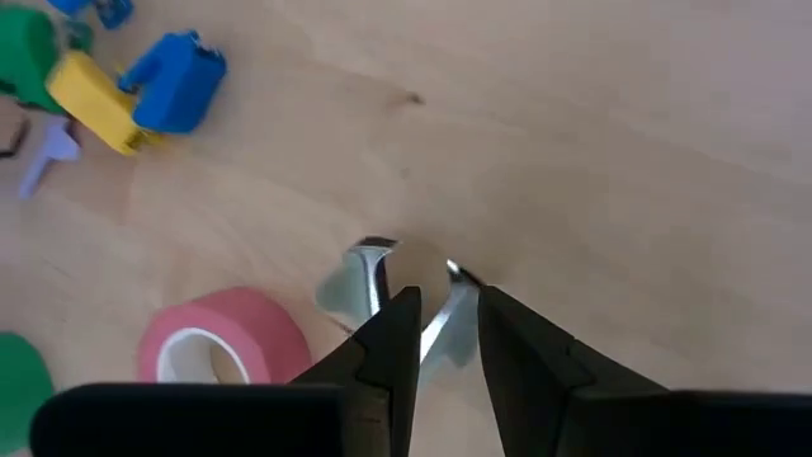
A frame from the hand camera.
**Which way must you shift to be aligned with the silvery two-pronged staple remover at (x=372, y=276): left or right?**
Left

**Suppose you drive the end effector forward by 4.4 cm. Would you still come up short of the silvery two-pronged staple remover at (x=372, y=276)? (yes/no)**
No

